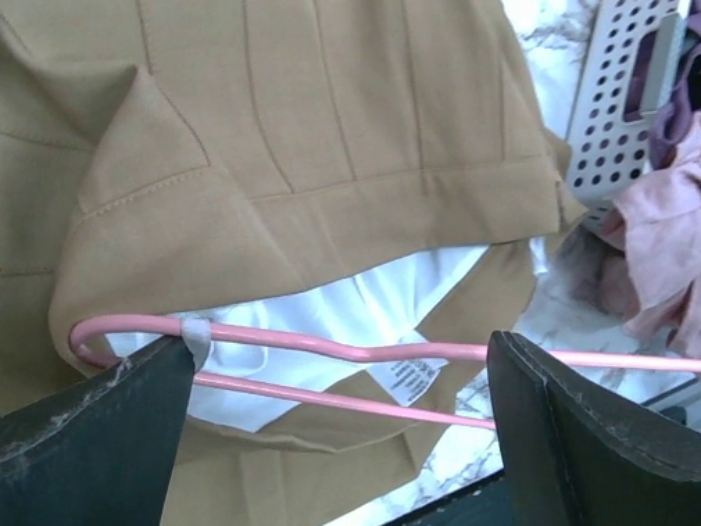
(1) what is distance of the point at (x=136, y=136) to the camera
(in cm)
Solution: 17.7 cm
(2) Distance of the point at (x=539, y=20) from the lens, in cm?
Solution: 45.7 cm
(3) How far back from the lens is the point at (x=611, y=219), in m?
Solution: 0.408 m
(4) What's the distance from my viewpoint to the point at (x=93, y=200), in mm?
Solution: 175 mm
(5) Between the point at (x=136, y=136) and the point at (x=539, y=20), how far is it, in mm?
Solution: 379 mm
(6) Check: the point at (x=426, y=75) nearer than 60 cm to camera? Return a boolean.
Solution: true
